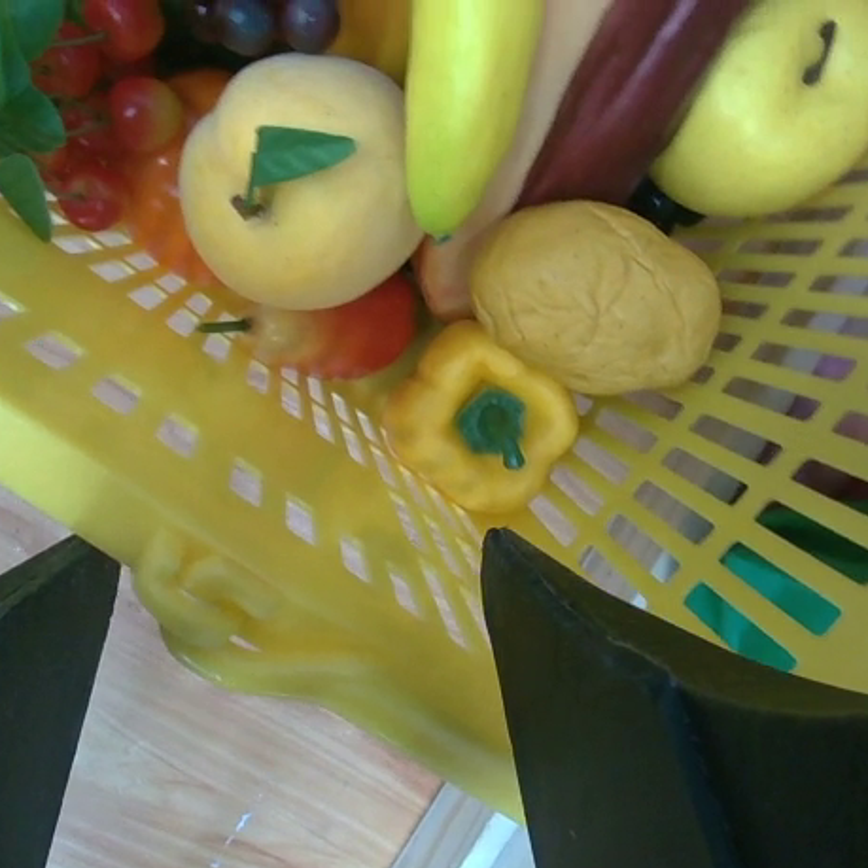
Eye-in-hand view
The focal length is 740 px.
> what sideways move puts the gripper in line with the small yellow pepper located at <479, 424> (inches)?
2.4 in right.
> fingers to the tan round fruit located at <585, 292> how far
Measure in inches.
5.2 in.
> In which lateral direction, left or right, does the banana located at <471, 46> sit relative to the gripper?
Right.
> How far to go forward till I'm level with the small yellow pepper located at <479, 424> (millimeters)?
96 mm.
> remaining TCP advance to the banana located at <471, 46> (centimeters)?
10.8 cm.
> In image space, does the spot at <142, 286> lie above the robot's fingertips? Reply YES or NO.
YES.
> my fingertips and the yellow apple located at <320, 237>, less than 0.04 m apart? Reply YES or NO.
NO.
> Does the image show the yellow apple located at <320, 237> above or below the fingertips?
Above.
